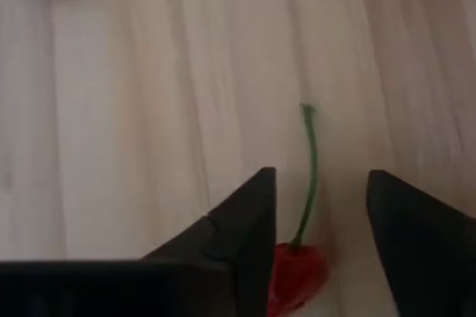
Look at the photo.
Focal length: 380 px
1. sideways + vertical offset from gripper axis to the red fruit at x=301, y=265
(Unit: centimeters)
left by 0.7 centimetres and down by 1.5 centimetres
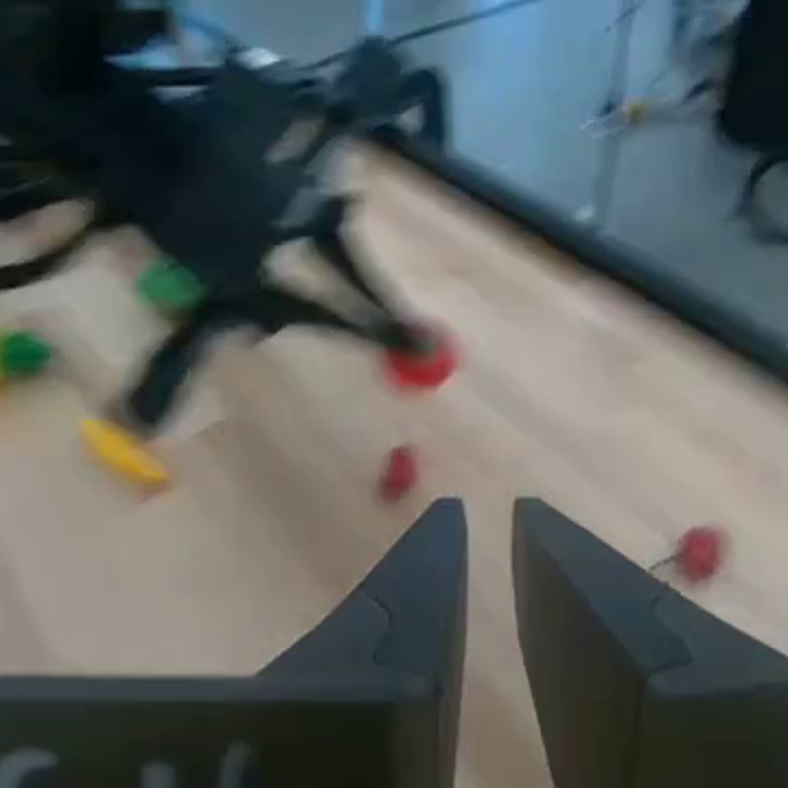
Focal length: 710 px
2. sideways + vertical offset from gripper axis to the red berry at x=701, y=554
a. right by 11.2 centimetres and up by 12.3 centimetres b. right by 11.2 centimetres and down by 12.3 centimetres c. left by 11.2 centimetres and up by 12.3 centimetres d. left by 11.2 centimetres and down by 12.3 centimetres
b. right by 11.2 centimetres and down by 12.3 centimetres
